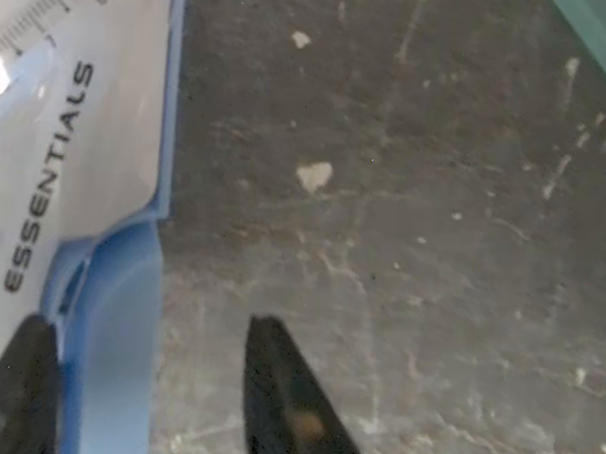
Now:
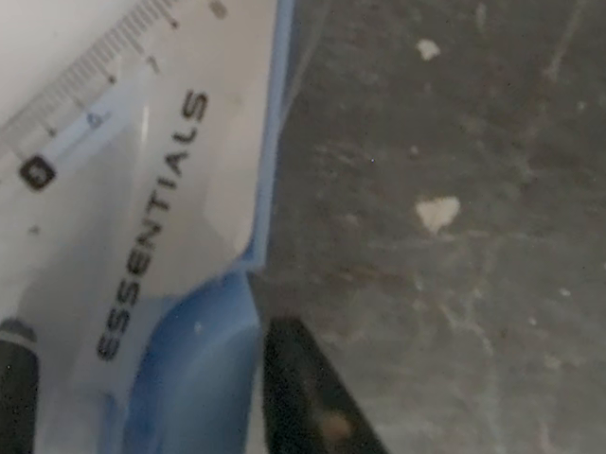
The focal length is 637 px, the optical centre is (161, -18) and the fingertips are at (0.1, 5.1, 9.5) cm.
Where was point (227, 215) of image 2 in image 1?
[125, 170]
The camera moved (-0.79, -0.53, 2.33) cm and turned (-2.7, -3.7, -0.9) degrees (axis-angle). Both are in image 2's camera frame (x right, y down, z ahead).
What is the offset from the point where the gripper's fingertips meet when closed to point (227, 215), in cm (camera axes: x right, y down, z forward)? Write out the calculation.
Same point in image 1: (125, 170)
Lens distortion: small
With the camera's turn undone = (125, 170) rotated by (2.7, 3.7, 0.9) degrees = (164, 137)
Shift in y = 137 - 215 = -78 px
Pixels from centre = 137 - (-18) = 155 px
Depth = (focal length * move down - pixels from centre * move ahead) / shift = (637 * (-0.53) - 155 * 2.33) / (-78) = (-337.61 - 361.15) / (-78) = -698.76 / (-78) = 9.0 cm
Right of the camera ~ 0.9 cm
Down from the camera ~ 3.1 cm
Offset = (right, down, depth) - fingertips = (0.9, 3.1, 9.0) - (0.1, 5.1, 9.5) = (0.8, -2.0, -0.5) cm
Is that point where the fingertips would close? no
